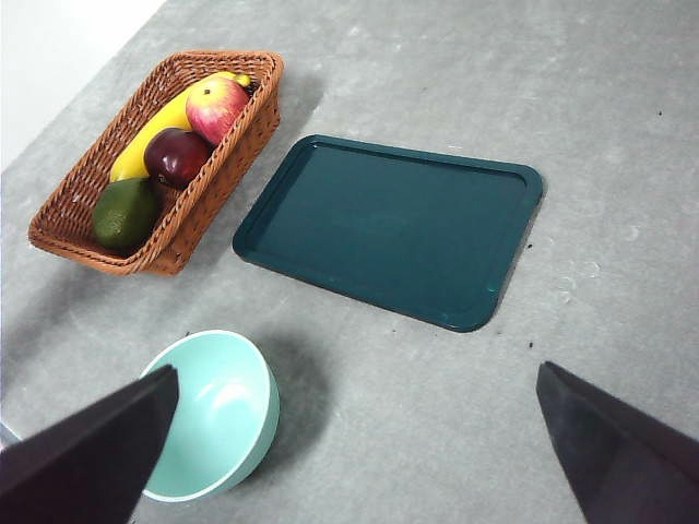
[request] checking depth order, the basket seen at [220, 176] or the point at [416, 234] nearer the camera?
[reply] the point at [416, 234]
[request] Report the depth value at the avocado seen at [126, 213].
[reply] 489 millimetres
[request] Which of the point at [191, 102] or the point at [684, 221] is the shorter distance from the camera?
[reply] the point at [684, 221]
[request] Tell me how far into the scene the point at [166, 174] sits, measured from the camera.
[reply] 512 millimetres
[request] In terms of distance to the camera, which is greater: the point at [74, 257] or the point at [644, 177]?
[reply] the point at [74, 257]
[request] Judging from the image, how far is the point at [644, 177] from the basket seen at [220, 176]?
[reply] 391 millimetres
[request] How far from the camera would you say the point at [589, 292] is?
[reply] 366 millimetres
